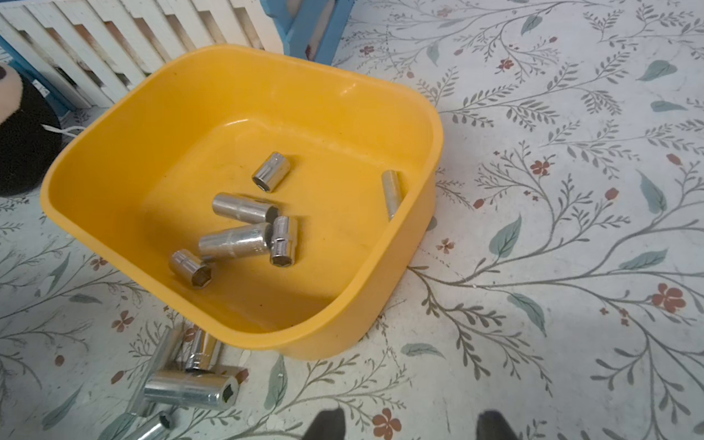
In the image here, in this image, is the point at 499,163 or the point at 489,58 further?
the point at 489,58

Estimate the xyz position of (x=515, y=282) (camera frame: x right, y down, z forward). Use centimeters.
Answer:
(9.8, 3.5, 21.0)

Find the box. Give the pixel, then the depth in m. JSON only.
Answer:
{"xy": [249, 85], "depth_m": 0.324}

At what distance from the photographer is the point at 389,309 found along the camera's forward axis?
22.5 cm

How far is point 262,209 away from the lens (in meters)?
0.273

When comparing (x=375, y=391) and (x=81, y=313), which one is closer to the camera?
(x=375, y=391)

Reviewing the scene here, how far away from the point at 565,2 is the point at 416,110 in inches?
9.69

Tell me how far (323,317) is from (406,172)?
13.8 cm

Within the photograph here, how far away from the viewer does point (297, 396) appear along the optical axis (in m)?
0.214

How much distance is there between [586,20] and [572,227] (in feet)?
0.709

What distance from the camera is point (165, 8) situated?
0.325 meters

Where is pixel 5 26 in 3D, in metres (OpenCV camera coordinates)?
(-0.302, -0.160, 0.381)

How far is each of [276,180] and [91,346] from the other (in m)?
0.158

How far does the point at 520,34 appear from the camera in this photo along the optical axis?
1.081 ft

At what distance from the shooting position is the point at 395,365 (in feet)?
0.676

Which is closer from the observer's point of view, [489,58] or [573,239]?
[573,239]

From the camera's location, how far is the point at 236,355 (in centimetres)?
24.0

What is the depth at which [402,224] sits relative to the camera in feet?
0.580
